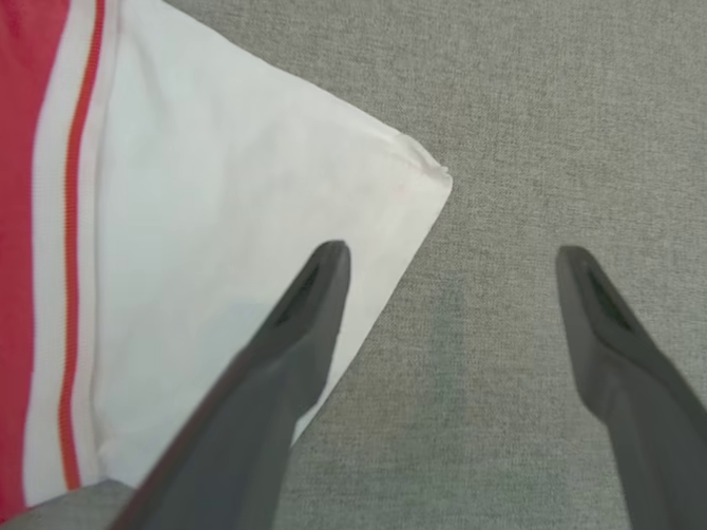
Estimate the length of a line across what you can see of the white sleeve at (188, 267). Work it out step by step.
Actual size ~ 12.1 cm
Edges: (96, 432), (295, 77)
Size in the image = sqrt((295 - 96)**2 + (432 - 77)**2) = 407 px
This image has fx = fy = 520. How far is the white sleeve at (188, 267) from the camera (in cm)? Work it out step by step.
Distance = focal length * actual size / size in the image = 520 * 12.1 / 407 = 15.5 cm
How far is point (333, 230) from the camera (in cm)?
16.8
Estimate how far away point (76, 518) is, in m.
0.143
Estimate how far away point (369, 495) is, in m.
0.164
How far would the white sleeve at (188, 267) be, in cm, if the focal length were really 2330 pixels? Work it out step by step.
Distance = focal length * actual size / size in the image = 2330 * 12.1 / 407 = 69.3 cm
